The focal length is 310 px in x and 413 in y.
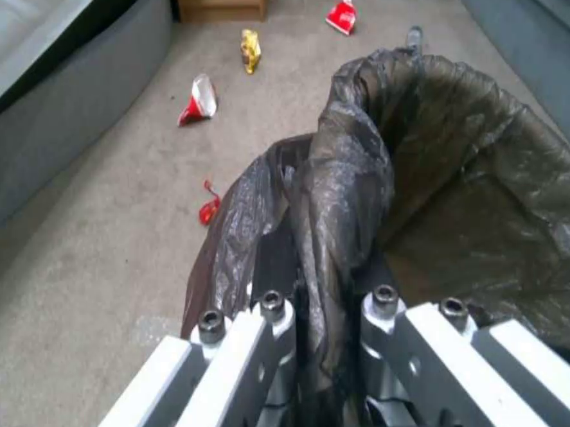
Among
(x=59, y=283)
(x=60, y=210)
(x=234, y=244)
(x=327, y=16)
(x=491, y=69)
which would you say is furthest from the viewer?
(x=327, y=16)

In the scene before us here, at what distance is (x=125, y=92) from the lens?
3.252 ft

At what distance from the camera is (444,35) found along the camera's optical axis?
1367 mm

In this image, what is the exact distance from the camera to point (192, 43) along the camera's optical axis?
4.146 ft

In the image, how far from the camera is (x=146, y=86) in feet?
3.51

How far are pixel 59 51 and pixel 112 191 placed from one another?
295 mm

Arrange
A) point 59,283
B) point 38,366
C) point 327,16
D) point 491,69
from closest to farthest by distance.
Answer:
1. point 38,366
2. point 59,283
3. point 491,69
4. point 327,16

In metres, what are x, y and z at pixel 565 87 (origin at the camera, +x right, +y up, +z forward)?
(0.761, 0.257, 0.854)

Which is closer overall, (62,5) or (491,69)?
(62,5)

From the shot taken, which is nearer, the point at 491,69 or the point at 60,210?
the point at 60,210

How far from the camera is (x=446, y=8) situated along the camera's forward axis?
62.31 inches

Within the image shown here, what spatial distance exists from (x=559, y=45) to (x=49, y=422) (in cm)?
130.8

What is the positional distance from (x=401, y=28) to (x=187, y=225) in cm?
120.9

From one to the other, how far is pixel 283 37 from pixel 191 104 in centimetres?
56.2

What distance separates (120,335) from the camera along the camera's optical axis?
50.8cm

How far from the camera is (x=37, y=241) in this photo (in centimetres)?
63.9

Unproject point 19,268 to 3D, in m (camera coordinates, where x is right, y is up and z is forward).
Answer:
(-0.513, -0.079, 0.596)

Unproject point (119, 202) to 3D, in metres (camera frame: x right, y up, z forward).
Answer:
(-0.382, 0.018, 0.719)

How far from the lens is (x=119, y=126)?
0.90 m

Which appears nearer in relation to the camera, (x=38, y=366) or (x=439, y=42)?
(x=38, y=366)

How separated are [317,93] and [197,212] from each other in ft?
1.80

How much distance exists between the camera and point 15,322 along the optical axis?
0.52m

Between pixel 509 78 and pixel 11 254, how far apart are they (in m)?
1.48
